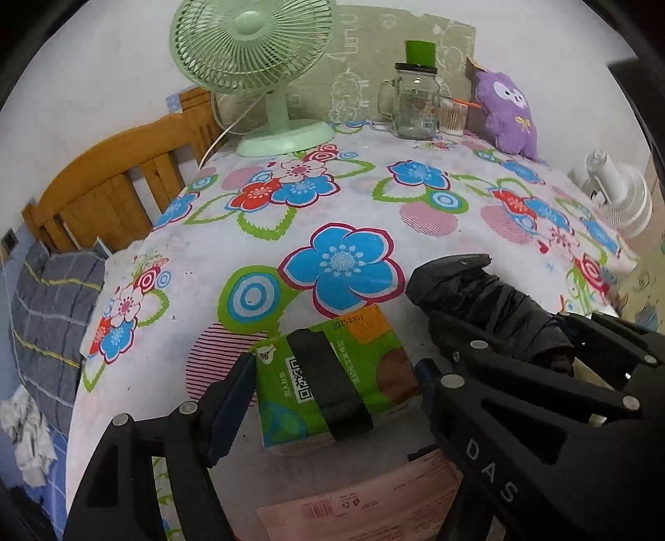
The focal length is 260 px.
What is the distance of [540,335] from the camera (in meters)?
0.079

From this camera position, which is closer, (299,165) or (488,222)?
(488,222)

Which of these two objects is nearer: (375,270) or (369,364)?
(369,364)

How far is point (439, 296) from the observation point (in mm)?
123

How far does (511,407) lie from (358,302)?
0.117 metres

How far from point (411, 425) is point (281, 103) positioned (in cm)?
45.4

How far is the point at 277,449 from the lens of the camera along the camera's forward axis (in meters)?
0.092

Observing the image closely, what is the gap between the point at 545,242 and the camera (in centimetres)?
19.0

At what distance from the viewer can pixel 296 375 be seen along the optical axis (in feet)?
0.363

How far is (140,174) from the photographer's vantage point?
462 millimetres

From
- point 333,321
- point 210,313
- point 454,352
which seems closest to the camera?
point 454,352

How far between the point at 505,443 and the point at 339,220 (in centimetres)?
20.2

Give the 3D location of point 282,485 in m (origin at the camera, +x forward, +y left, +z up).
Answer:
(0.092, 0.024, -0.090)

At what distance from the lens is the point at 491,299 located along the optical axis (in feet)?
0.362

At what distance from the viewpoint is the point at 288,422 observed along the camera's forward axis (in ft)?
0.314

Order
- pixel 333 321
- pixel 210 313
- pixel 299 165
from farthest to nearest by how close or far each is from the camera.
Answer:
pixel 299 165, pixel 210 313, pixel 333 321

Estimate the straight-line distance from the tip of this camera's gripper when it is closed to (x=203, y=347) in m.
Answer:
0.083

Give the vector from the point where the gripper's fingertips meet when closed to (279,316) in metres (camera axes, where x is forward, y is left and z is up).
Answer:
(0.024, 0.034, 0.019)

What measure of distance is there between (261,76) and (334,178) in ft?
0.582

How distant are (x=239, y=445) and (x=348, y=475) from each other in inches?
2.17

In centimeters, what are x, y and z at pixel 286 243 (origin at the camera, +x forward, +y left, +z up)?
(19.9, 3.9, 3.8)

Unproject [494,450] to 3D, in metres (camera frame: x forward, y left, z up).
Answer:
(0.039, -0.034, -0.034)

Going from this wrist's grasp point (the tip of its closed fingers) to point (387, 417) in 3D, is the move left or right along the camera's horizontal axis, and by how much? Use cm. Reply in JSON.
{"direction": "right", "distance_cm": 2.3}

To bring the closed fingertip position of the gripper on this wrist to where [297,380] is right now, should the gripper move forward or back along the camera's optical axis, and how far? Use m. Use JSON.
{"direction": "back", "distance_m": 0.021}

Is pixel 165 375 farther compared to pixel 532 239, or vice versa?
pixel 532 239

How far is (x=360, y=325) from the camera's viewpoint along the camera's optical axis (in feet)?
0.407

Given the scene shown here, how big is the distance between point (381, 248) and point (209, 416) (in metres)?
0.160
